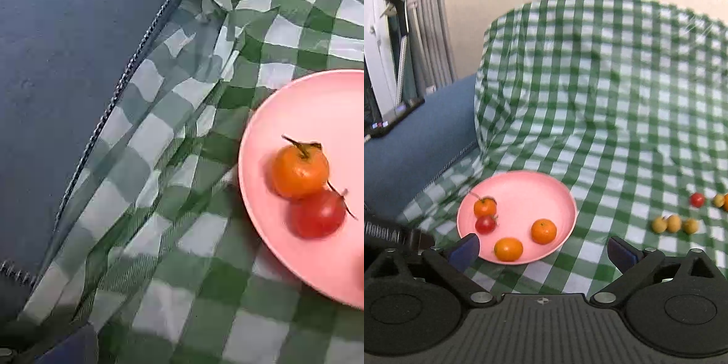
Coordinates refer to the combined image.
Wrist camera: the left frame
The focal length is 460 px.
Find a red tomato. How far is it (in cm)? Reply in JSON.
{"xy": [318, 214], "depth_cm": 28.8}
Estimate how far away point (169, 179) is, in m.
0.303
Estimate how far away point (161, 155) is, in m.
0.294
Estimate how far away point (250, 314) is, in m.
0.274
